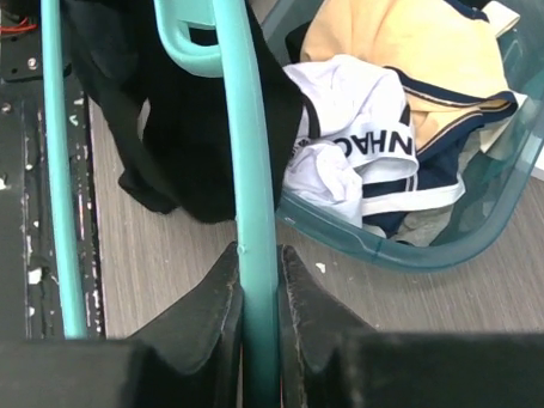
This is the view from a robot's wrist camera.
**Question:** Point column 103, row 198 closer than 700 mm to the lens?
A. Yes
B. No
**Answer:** A

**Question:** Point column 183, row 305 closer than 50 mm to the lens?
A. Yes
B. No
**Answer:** B

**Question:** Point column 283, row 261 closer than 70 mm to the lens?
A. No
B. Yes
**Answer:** A

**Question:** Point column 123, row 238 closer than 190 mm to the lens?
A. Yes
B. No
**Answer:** B

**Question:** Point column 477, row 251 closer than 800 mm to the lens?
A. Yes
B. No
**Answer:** A

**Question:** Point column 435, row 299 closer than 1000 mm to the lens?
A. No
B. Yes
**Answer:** B

